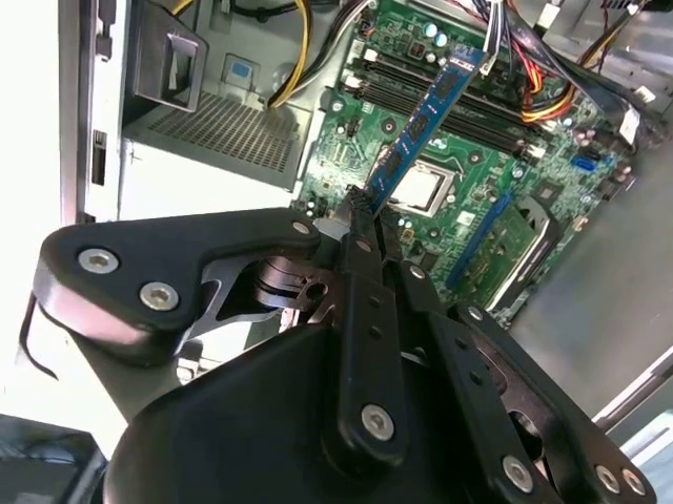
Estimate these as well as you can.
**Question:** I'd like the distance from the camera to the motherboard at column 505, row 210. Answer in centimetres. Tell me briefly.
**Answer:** Roughly 33.6 centimetres from the viewpoint.

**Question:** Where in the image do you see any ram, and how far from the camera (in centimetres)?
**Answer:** column 426, row 120, 14.8 centimetres

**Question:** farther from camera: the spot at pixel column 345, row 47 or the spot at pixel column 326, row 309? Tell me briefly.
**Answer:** It's the spot at pixel column 345, row 47.

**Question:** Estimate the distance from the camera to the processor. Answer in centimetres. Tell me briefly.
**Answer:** The processor sits about 34.3 centimetres away.

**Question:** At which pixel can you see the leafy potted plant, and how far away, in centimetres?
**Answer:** This image doesn't seem to have a leafy potted plant in it.

